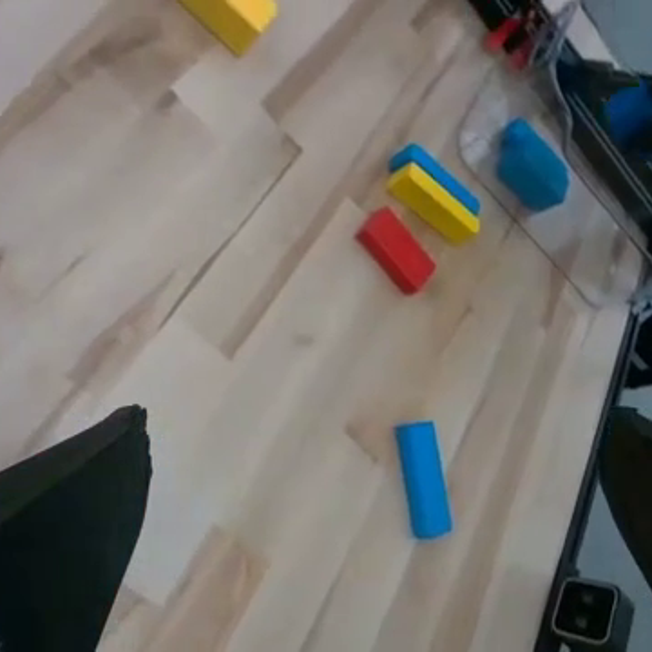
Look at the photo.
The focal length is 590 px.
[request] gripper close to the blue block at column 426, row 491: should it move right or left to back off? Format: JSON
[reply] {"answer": "left"}
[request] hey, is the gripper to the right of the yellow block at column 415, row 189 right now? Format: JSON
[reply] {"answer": false}
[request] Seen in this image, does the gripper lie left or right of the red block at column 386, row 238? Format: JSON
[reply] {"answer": "left"}
